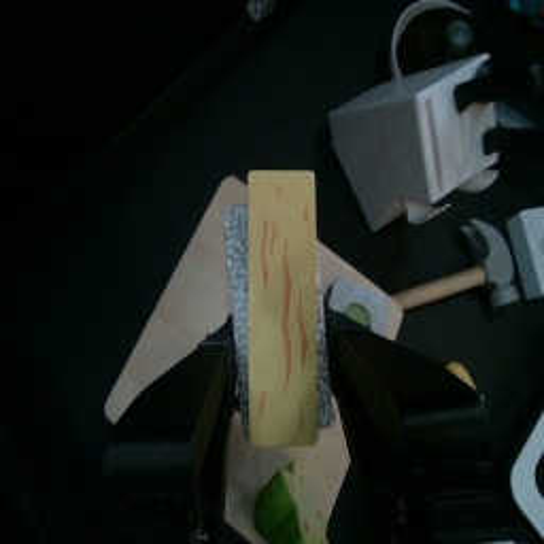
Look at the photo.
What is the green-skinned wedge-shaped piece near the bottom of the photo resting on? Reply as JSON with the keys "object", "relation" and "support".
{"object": "green-skinned wedge-shaped piece", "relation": "on", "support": "light wooden board"}
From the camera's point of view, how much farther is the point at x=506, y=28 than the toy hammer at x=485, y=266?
About 77 mm
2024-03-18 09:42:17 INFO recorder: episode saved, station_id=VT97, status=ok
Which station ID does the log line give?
VT97
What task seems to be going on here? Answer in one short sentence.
A gripper seems to be picking up or placing a yellow block with orange streaks above a wooden board.
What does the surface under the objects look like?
A dark, nearly black surface
